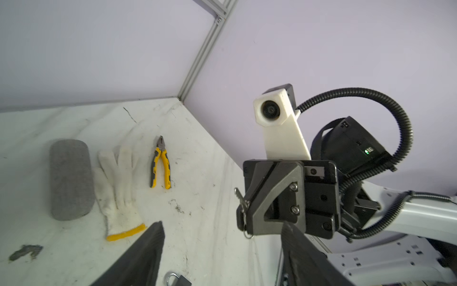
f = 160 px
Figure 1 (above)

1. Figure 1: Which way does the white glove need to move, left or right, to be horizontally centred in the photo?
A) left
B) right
B) right
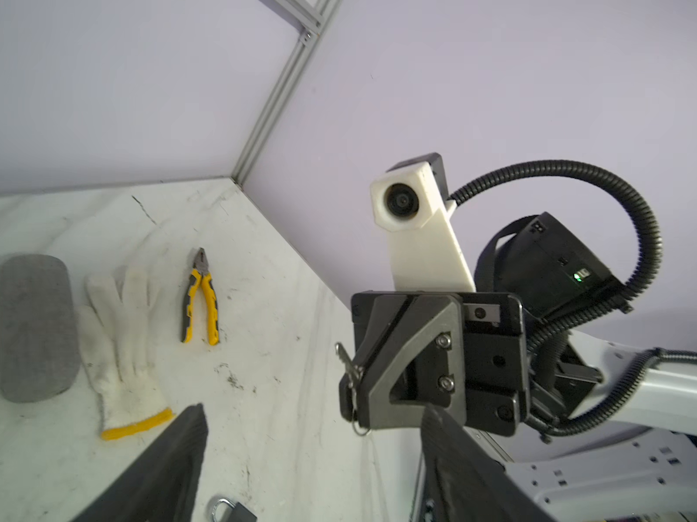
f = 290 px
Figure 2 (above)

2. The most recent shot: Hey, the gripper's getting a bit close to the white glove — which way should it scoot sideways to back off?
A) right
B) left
A) right
